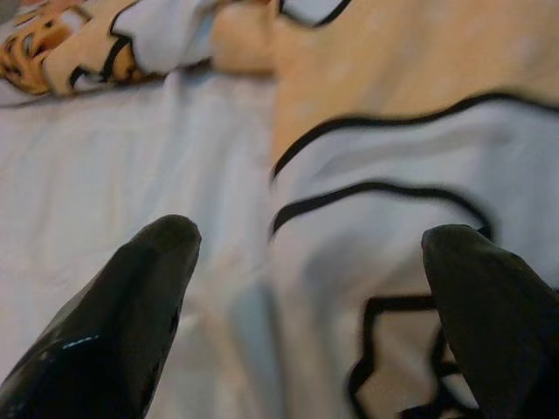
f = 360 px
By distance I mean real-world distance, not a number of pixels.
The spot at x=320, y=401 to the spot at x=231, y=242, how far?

3.0 in

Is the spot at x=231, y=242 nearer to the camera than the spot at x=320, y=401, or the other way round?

The spot at x=320, y=401

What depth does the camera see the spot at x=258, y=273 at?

5.9 in

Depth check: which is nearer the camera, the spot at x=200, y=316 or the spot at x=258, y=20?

The spot at x=200, y=316

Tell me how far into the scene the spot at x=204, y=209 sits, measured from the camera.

7.3 in

